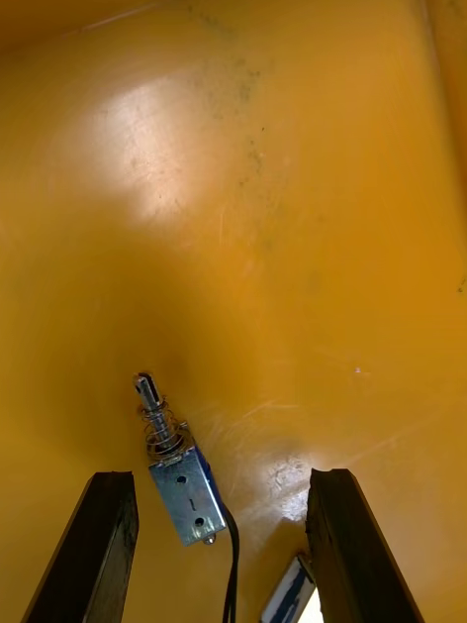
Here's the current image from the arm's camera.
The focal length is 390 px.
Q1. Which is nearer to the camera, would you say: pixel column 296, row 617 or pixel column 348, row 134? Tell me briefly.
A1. Pixel column 348, row 134 is nearer.

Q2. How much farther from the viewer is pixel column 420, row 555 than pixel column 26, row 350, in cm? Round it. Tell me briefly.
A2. Just about 5 cm.

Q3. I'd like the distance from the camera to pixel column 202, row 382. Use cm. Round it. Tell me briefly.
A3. Maybe 12 cm.

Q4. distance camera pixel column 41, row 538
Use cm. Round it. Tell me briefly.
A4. Estimated at 12 cm.

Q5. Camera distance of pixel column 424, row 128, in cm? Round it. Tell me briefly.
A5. The camera is 12 cm from pixel column 424, row 128.

